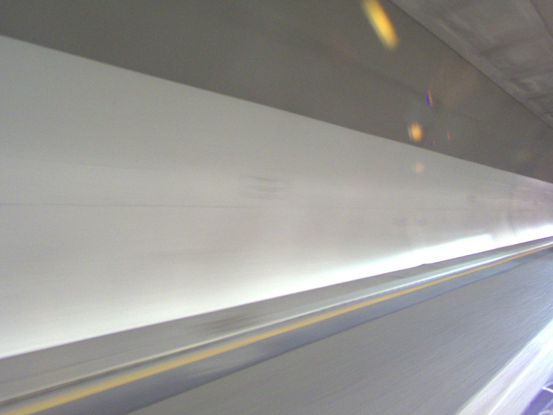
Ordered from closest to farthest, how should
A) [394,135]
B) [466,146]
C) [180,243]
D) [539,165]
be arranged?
[180,243], [394,135], [466,146], [539,165]

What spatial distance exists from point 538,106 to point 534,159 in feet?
15.4

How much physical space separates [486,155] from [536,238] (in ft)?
25.8

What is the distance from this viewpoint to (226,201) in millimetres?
5515

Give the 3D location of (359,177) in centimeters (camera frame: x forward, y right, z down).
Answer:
(801, 179, -62)

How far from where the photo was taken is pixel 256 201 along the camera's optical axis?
5.94 meters

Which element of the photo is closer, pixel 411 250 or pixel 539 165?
pixel 411 250

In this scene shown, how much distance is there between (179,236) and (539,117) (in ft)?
49.8

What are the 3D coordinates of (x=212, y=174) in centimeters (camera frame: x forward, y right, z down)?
(535, -95, -46)

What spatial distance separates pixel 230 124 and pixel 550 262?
34.0 feet

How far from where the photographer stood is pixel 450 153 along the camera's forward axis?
11.0m

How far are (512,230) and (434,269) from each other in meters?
9.15

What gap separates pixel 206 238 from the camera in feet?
16.9

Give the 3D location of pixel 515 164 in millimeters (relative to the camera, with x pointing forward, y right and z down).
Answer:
(15758, 9933, -1728)

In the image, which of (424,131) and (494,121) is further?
(494,121)

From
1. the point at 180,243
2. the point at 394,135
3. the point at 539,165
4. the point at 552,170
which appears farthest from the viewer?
the point at 552,170

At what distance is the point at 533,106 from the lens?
517 inches

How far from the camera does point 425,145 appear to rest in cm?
986

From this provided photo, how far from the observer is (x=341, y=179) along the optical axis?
7.54 meters

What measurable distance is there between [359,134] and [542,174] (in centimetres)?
1663

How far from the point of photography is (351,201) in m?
7.81

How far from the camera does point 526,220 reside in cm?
1775

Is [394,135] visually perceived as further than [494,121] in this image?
No
